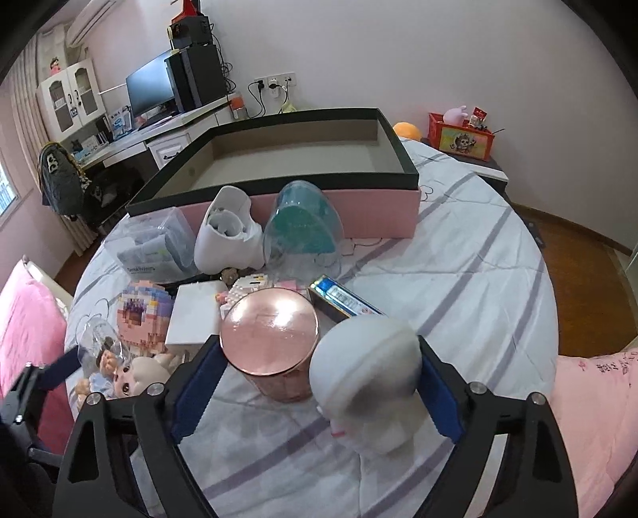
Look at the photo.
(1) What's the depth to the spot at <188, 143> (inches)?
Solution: 36.3 in.
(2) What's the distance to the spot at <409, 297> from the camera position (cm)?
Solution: 15.8 cm.
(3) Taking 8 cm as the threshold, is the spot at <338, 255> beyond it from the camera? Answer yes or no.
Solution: Yes.
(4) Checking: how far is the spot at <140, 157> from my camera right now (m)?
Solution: 1.607 m.
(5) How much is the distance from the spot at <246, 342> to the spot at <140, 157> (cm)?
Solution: 239.3 cm.
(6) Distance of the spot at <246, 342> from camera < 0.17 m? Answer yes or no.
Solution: Yes.
